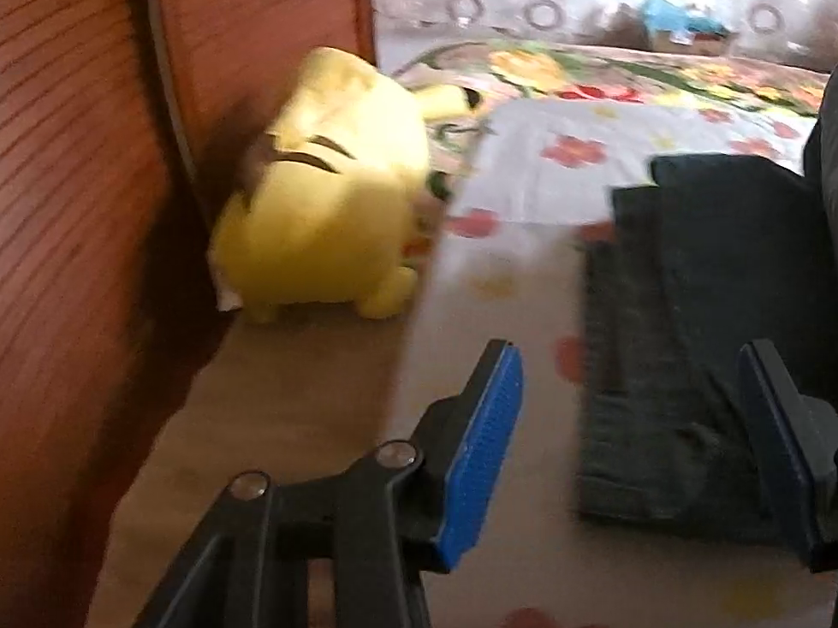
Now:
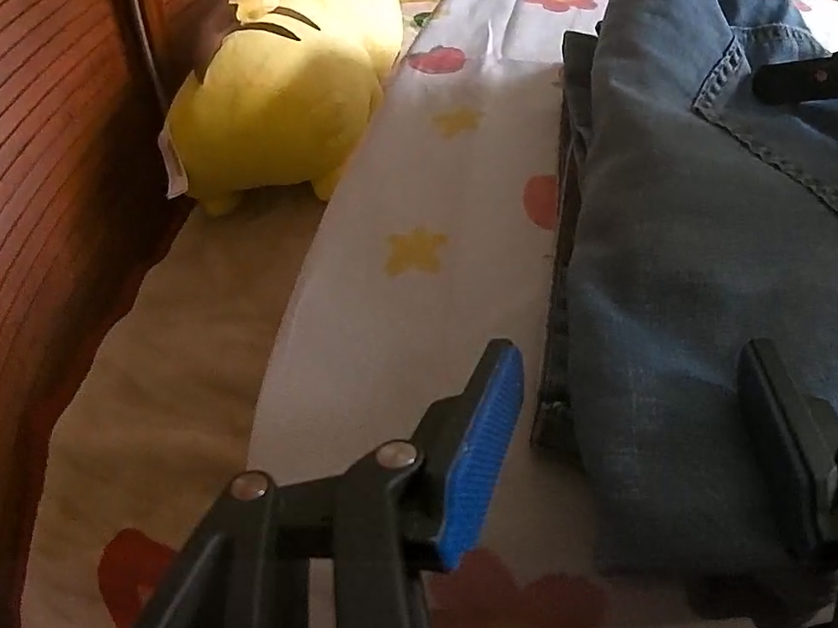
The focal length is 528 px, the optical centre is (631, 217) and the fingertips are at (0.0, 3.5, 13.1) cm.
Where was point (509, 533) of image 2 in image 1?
[553, 597]
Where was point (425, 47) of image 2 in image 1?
[461, 209]
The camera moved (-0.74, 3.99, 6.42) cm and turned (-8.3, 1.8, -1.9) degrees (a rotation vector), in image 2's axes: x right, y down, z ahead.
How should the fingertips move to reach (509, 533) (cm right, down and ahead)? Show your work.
Match in image 1: (553, 597)
Lens distortion: too large to triangulate
Estimated depth ≈ 11.7 cm
Right of the camera ≈ -3.2 cm
Down from the camera ≈ 8.2 cm
Offset = (right, down, depth) − fingertips = (-3.2, 8.2, 11.7) − (0.0, 3.5, 13.1) = (-3.2, 4.7, -1.4) cm
Between the fingers? no
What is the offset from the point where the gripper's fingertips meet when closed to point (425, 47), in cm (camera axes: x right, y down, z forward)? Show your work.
Match in image 1: (461, 209)
Lens distortion: too large to triangulate
Estimated depth ≈ 28.5 cm
Right of the camera ≈ -12.2 cm
Down from the camera ≈ -10.1 cm
Offset = (right, down, depth) − fingertips = (-12.2, -10.1, 28.5) − (0.0, 3.5, 13.1) = (-12.2, -13.6, 15.4) cm
Between the fingers? no
